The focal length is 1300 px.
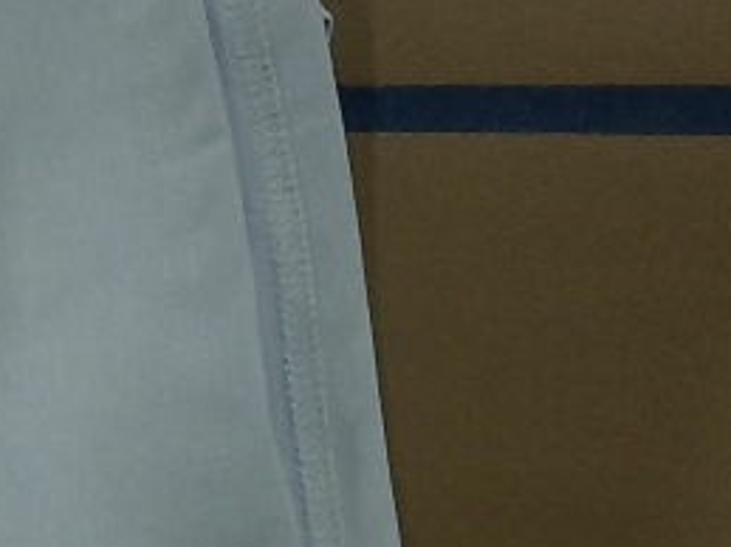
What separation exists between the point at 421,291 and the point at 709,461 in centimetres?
6.6

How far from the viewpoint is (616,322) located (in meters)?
0.27

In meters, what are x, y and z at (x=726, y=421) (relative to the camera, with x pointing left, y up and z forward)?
(-0.071, -0.030, 0.272)

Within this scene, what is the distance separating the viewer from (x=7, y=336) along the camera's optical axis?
284 mm

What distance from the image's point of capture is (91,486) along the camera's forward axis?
282mm

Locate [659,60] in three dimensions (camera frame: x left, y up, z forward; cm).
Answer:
(-5.8, 4.3, 27.3)

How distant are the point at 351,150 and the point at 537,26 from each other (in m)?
0.04

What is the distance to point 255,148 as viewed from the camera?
0.908ft

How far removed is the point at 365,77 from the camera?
0.28m

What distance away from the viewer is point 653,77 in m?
0.27

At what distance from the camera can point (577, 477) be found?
0.28 meters

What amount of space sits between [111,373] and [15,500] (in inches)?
1.43

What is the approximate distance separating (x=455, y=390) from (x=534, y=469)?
0.02m

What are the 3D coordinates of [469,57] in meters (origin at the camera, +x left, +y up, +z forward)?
(-0.021, 0.045, 0.276)

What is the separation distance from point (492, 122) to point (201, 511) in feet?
0.34

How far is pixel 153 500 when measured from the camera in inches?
11.08

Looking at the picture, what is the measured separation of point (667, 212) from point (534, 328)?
0.04 m

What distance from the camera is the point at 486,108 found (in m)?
0.28
